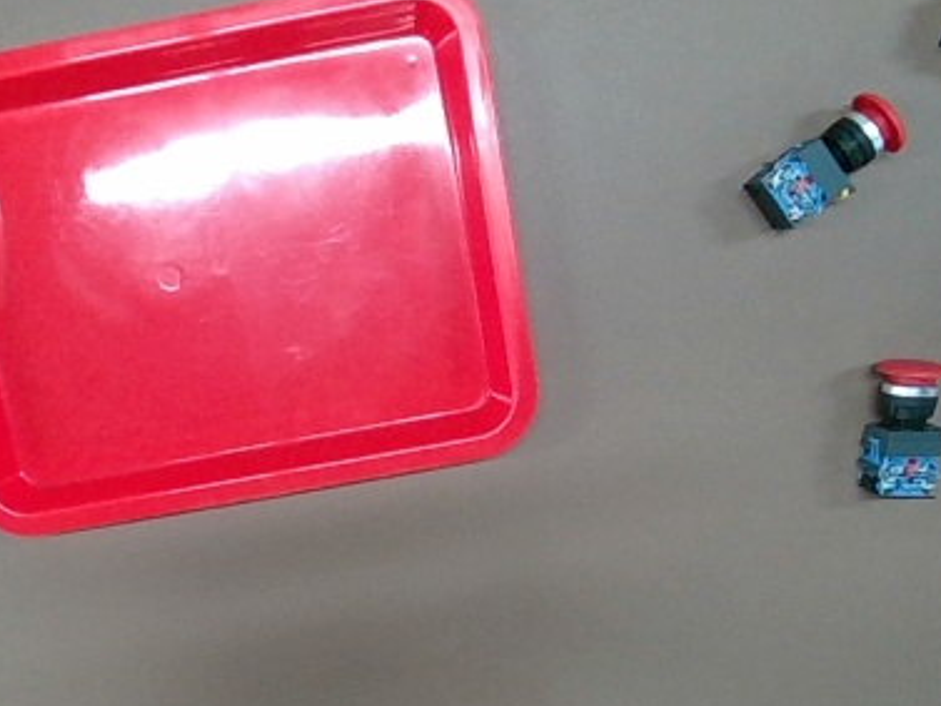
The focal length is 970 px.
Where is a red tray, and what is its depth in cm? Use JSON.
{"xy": [215, 245], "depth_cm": 55.6}
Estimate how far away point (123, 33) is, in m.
0.510
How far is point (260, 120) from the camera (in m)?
0.544
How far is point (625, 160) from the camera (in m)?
0.548
